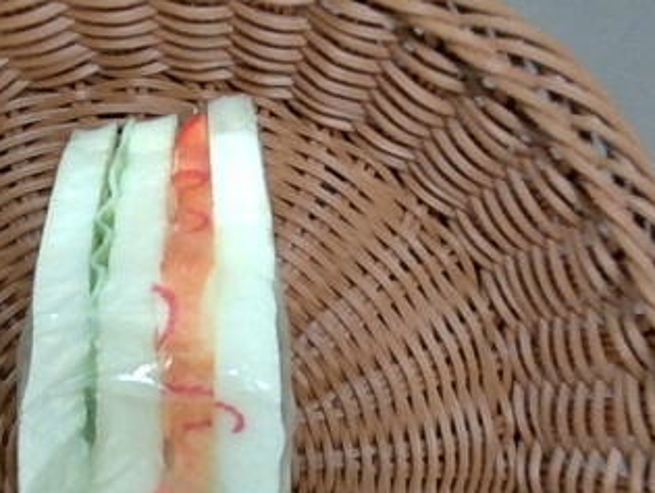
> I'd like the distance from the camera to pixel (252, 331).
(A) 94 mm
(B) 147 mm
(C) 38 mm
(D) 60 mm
B
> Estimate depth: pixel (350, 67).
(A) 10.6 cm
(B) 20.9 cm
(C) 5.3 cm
B
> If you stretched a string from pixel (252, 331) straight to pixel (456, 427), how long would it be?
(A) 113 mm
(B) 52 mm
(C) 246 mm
A
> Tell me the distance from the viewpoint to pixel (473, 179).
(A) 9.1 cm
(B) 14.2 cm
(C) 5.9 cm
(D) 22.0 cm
D
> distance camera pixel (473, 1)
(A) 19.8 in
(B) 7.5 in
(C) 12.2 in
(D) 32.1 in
B
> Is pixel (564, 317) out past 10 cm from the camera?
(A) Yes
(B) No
A
